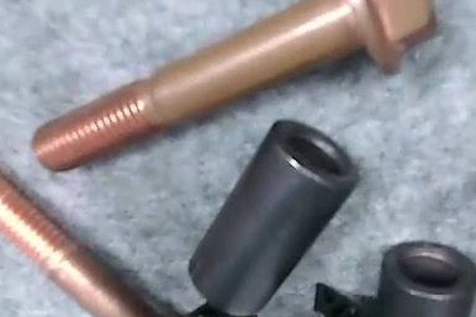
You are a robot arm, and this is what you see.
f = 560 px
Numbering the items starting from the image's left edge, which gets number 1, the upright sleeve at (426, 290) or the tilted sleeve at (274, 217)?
the tilted sleeve
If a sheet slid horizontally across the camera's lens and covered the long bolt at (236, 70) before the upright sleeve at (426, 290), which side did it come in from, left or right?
left
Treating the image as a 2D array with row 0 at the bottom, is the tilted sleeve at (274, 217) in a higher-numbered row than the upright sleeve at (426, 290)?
yes
